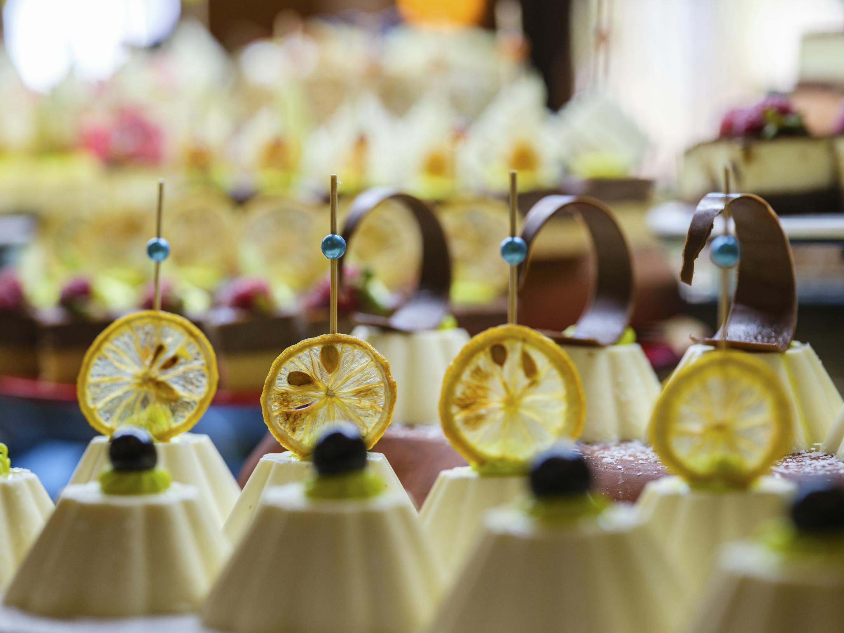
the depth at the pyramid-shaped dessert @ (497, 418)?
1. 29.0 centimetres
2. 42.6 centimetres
2
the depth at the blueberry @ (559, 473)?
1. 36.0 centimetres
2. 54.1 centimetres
1
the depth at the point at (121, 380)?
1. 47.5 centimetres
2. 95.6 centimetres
1
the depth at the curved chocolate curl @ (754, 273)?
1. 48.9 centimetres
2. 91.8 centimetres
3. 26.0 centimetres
1
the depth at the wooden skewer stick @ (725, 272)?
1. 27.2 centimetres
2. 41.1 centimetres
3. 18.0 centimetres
2
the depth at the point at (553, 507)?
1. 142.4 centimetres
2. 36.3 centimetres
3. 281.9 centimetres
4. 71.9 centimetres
2
